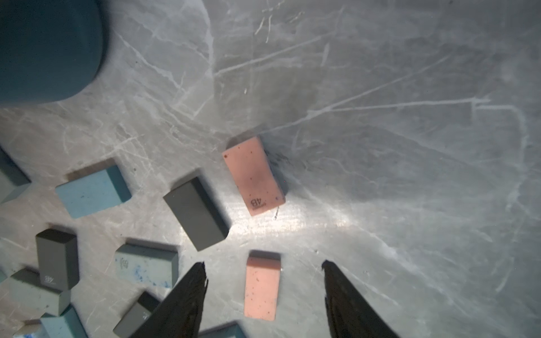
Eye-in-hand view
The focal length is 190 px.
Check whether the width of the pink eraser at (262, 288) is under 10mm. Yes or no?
no

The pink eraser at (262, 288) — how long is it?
Maybe 49mm.

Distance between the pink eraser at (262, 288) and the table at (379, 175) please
That's roughly 110mm.

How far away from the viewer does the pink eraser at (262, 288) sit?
139mm from the camera.

